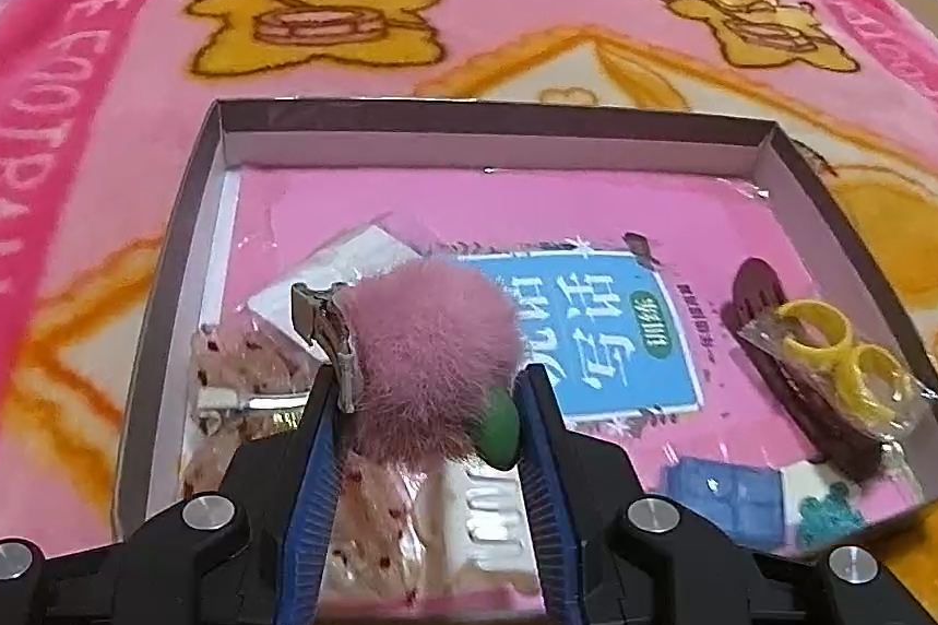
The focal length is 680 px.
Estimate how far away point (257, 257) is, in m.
0.283
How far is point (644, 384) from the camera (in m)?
0.250
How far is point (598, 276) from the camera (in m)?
0.287
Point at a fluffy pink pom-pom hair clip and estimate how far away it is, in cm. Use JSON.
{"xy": [425, 351], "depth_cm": 10.1}
